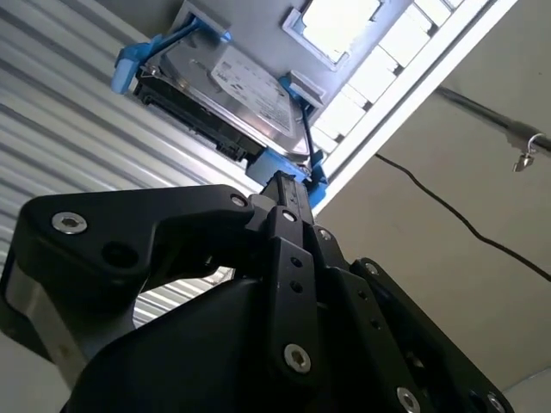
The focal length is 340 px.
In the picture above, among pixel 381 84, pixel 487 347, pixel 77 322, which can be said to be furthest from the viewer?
pixel 487 347

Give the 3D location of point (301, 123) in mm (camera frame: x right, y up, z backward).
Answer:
(19, 56, -236)

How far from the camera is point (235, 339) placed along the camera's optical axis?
0.072 meters

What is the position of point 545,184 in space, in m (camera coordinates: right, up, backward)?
(1.050, 0.078, -1.304)

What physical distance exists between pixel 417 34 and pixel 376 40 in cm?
3.8

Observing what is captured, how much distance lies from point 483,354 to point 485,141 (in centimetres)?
137.9

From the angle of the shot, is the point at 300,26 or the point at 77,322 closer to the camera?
the point at 77,322

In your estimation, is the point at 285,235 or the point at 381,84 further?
the point at 381,84

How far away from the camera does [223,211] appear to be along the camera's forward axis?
103 mm

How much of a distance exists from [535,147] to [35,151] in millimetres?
572

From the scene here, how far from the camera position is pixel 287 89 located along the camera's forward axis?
28.5 centimetres

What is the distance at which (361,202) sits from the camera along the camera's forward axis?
132.4 cm

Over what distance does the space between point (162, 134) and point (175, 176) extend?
0.155 ft

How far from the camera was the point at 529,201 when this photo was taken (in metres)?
1.350

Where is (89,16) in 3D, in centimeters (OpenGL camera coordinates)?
(-15.1, 15.4, -27.6)

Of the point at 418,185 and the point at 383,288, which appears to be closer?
the point at 383,288

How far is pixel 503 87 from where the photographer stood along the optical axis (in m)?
1.092

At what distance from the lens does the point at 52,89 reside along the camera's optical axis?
306 mm

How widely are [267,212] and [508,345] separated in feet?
7.659

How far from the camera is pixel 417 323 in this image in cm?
9.8

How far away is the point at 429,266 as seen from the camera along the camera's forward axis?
153.5cm

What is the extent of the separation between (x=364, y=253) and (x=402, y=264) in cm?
19.9

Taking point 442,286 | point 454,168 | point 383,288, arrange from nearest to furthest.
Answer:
point 383,288, point 454,168, point 442,286
